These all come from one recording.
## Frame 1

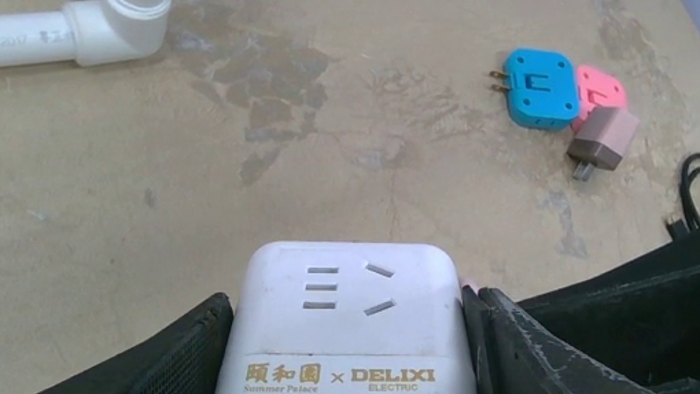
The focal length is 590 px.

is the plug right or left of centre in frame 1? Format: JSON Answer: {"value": "right"}
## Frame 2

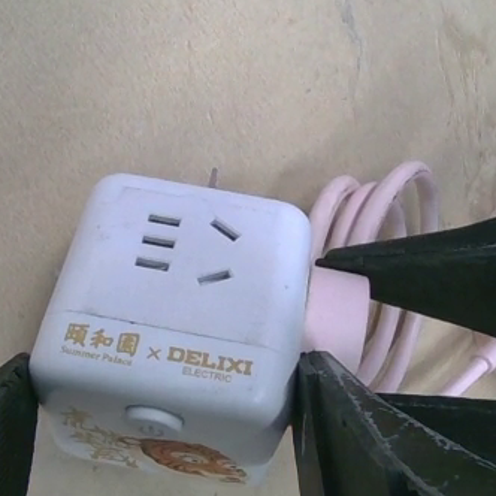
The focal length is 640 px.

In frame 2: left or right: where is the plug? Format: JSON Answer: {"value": "left"}
